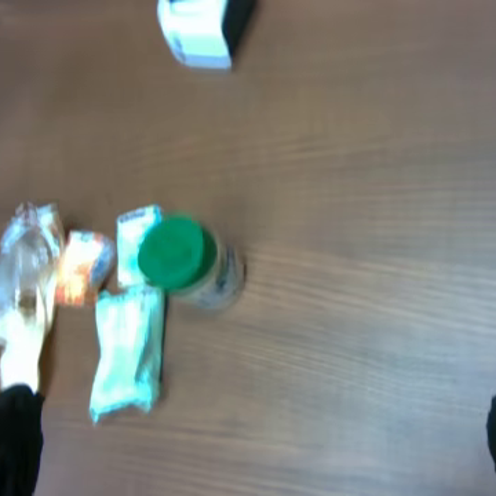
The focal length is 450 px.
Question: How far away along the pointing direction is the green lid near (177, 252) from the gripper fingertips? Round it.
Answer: 26cm

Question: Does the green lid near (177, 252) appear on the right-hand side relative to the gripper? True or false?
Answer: false

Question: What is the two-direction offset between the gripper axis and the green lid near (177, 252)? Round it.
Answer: 8cm left, then 9cm down

